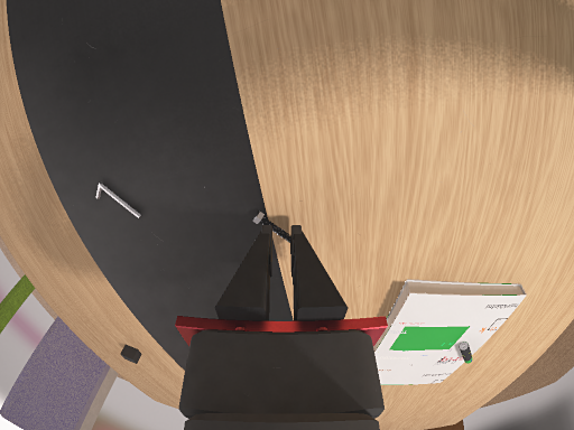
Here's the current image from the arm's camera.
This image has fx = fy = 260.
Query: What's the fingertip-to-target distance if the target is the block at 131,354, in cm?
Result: 40.4 cm.
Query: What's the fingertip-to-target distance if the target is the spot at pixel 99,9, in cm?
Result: 19.8 cm.
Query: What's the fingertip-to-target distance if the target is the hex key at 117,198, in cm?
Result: 13.6 cm.
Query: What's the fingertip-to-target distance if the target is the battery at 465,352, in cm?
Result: 22.4 cm.
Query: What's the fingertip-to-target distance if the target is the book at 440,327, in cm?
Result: 16.7 cm.
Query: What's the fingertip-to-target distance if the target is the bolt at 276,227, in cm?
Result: 0.8 cm.
